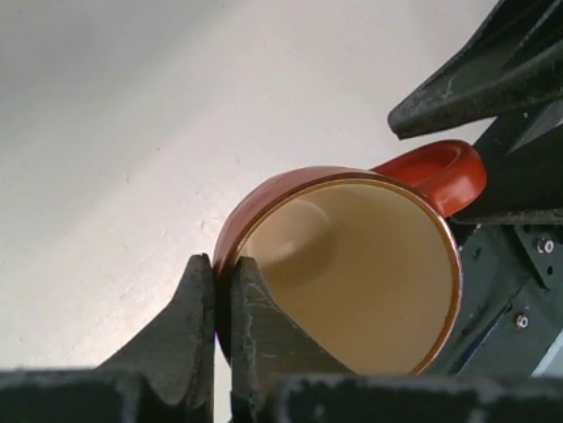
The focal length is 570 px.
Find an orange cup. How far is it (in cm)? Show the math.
Position in the image: (343, 234)
Edge pixels: (228, 217), (461, 268)
Apparent span = √((461 − 228)² + (268 − 217)²) = 239 px
Actual span ≈ 6.2 cm
Distance from the camera = focal length × actual span / apparent span = 570 × 6.2 / 239 = 14.8 cm
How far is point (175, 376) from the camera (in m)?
0.073
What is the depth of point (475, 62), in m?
0.143
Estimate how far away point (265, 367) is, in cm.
7.7
